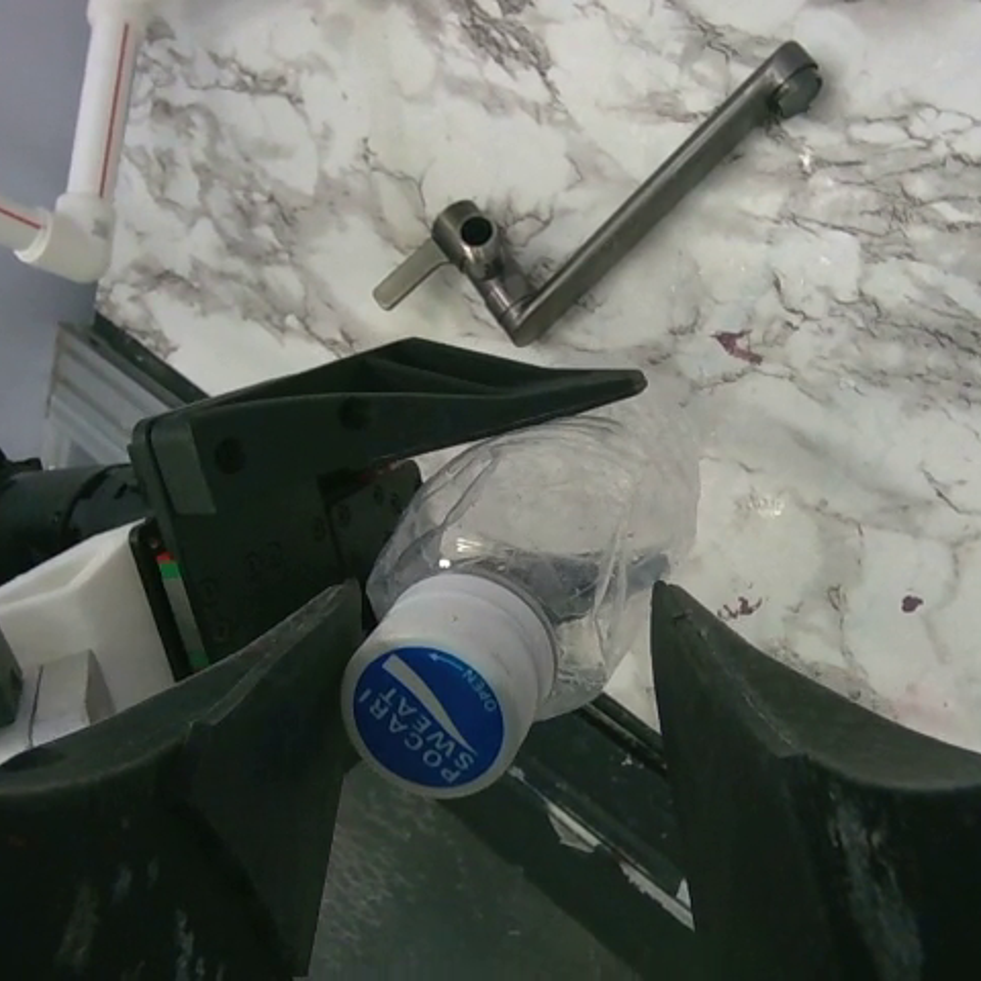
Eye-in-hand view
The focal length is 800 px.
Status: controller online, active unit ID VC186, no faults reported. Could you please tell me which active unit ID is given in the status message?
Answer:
The active unit ID is VC186.
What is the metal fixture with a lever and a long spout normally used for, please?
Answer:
Dispensing and controlling water
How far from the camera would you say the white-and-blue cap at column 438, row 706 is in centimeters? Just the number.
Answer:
12.0
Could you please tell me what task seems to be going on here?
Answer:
Robotic grippers appear to be handling a clear plastic bottle.
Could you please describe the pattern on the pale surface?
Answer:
Grey marble-like veining
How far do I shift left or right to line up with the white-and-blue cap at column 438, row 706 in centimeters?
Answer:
0.9 to the left
